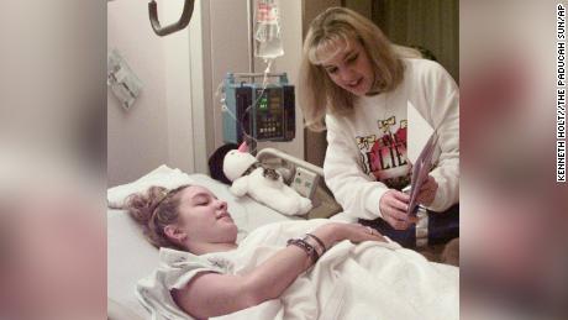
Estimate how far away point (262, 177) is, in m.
1.225
